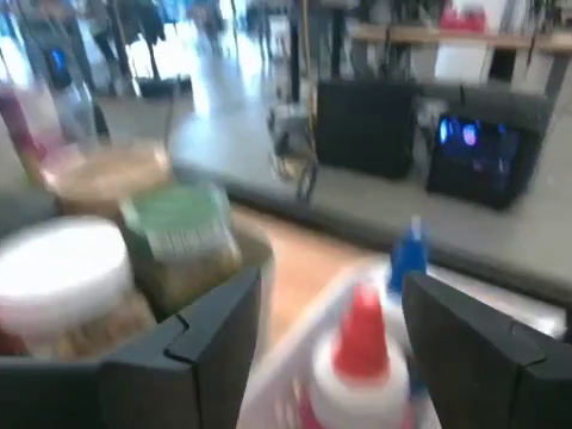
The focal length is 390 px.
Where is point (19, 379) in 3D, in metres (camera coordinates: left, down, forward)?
(0.023, 0.014, 0.034)

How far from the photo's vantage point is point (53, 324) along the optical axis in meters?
0.124

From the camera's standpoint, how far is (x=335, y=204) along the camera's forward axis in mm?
2188

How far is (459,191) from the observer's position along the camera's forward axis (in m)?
2.178

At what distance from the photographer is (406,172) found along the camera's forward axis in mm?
2433

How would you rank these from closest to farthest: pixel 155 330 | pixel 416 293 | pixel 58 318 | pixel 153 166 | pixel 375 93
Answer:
pixel 155 330 < pixel 416 293 < pixel 58 318 < pixel 153 166 < pixel 375 93

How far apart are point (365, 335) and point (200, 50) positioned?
5.148 m

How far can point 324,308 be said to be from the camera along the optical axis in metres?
0.146

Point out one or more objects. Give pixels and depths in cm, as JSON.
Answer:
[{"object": "blue-capped bottle", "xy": [409, 253], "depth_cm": 12.6}, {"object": "white-lidded jar", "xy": [56, 286], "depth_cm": 12.1}, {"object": "green-lidded jar", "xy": [175, 232], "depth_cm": 15.2}, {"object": "red-tipped bottle", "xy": [359, 346], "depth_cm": 10.0}]

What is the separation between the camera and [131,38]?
424.3 cm

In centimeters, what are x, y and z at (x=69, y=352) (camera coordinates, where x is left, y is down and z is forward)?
(7.2, 4.6, 13.1)

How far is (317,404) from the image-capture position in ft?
0.346

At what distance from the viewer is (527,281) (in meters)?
0.266

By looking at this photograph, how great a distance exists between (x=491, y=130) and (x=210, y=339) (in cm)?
227.6

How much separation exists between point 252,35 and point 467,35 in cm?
285.4

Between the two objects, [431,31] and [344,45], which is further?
[344,45]

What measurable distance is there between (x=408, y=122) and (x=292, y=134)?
3.548 ft

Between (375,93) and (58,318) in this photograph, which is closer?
(58,318)
